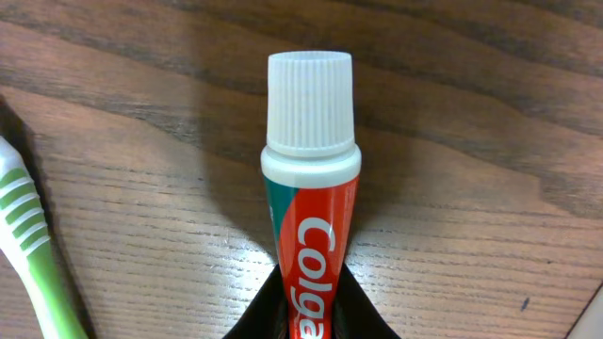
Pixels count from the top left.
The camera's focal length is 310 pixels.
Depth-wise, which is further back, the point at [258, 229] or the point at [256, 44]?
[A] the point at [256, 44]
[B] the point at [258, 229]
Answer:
[B] the point at [258, 229]
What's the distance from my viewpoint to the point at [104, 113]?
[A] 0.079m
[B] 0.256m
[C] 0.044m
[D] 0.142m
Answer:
[A] 0.079m
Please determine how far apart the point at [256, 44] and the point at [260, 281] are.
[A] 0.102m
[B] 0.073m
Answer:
[B] 0.073m
